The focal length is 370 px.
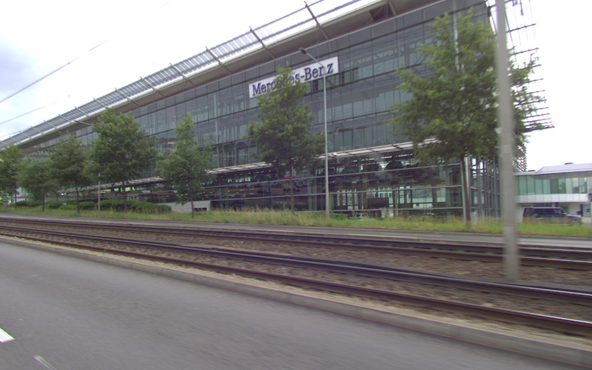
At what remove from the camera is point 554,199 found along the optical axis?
46.7m

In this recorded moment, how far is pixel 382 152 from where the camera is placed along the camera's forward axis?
37405mm

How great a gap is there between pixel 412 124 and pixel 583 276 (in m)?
16.7

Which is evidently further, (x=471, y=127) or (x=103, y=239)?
(x=471, y=127)

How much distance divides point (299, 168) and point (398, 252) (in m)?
20.7

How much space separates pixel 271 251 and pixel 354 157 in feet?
97.4

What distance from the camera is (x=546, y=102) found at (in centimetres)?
1944

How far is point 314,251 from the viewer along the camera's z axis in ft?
32.7

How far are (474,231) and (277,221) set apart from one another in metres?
13.3

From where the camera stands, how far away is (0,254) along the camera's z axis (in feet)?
34.5

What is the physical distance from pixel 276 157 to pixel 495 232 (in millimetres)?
14057

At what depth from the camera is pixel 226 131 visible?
176ft

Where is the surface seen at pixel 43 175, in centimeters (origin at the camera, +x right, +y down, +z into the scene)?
(-3328, -126, 4726)

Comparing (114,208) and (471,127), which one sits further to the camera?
(114,208)

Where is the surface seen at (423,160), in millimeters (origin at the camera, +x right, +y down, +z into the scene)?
(7939, -1458, 23752)

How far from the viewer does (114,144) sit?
39.7 metres

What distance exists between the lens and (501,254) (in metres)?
9.13

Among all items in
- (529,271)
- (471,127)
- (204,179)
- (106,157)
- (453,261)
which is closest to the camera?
(529,271)

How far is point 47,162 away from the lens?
180 feet

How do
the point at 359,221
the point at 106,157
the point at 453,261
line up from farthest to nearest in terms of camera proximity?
the point at 106,157, the point at 359,221, the point at 453,261

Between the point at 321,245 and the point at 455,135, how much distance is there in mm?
12257

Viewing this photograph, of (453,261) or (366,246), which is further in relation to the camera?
(366,246)

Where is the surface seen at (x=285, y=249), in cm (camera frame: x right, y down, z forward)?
(-31, 178, 1051)
